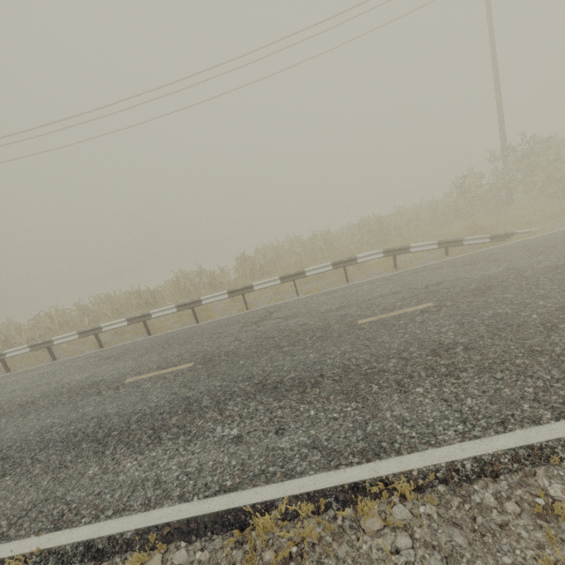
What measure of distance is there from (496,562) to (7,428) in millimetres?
8856

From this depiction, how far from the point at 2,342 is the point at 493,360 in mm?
18744

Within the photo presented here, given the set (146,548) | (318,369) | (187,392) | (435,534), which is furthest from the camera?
(187,392)

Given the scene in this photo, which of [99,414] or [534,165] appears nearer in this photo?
[99,414]

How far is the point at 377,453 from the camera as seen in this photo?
3.35 m

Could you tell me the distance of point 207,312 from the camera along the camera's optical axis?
12430 mm

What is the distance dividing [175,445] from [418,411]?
3599 millimetres

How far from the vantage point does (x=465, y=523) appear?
8.51 ft

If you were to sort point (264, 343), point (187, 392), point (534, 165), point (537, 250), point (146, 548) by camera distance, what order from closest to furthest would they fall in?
point (146, 548) → point (187, 392) → point (264, 343) → point (537, 250) → point (534, 165)

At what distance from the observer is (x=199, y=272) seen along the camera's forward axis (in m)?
17.3

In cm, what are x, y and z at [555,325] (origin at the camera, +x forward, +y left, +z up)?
(461, -446, -70)

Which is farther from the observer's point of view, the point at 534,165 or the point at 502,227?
the point at 534,165

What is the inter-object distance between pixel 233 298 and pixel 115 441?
8199mm

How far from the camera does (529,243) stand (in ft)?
29.6

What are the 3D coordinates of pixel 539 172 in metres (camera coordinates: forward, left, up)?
(13.96, -12.72, 5.43)

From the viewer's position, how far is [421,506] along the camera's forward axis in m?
2.81

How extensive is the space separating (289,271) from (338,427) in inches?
397

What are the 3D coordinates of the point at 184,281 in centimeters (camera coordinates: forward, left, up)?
(1547, 534, 7)

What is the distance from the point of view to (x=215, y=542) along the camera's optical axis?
300 cm

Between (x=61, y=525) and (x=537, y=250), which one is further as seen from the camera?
(x=537, y=250)

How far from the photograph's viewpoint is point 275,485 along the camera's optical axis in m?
3.30

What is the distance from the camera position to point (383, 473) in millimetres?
3111
